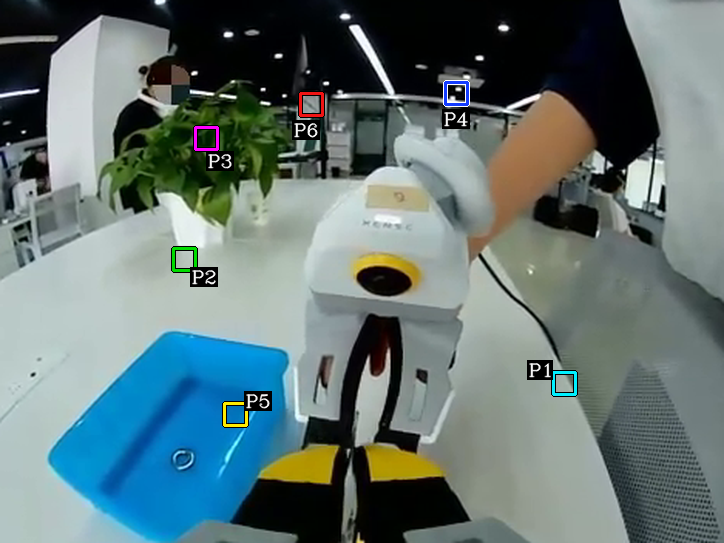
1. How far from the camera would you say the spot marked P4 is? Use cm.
523.5 centimeters.
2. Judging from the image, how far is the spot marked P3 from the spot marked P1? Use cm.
63.0 centimeters.
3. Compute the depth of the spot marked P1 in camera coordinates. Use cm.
28.0 centimeters.
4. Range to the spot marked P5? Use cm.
23.4 centimeters.
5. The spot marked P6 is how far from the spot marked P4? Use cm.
446.7 centimeters.
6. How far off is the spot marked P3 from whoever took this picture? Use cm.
48.9 centimeters.
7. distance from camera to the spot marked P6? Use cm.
195.3 centimeters.
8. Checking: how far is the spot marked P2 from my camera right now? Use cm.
56.4 centimeters.
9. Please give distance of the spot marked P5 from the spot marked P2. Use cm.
43.2 centimeters.
